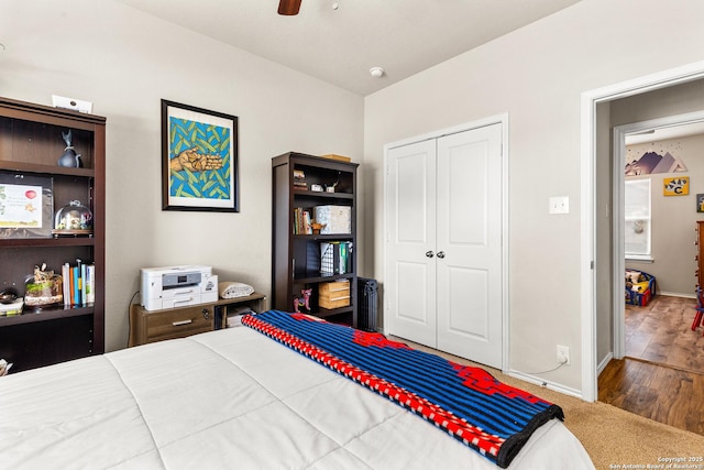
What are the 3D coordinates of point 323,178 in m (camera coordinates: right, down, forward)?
(-0.29, -0.59, 3.65)

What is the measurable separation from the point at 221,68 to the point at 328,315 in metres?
2.33

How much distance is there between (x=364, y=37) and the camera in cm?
281

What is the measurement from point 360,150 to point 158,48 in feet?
7.03

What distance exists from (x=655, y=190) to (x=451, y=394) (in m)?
7.02

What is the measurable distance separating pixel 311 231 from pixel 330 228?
186 millimetres

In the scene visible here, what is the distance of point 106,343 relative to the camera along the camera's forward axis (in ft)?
7.81

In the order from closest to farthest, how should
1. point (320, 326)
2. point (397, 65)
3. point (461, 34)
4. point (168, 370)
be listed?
point (168, 370) → point (320, 326) → point (461, 34) → point (397, 65)

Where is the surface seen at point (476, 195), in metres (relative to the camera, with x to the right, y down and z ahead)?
(1.06, -0.34, 2.98)

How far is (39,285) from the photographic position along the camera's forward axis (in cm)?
202

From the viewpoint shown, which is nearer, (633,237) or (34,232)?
(34,232)

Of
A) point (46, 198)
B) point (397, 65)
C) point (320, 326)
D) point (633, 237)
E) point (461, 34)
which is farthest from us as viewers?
point (633, 237)

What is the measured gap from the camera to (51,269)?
2.15 metres

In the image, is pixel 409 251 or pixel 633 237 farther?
pixel 633 237

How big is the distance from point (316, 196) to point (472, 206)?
146cm

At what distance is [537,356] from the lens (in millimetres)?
2645

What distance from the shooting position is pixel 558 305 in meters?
2.53

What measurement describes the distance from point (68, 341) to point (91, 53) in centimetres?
187

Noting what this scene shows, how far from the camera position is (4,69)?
6.72ft

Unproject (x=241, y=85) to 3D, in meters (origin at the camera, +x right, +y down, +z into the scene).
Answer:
(-0.95, -1.29, 3.02)

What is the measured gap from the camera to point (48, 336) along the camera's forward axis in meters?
2.16

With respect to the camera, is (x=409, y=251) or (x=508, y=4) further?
(x=409, y=251)

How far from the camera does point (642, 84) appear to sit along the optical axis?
213 cm
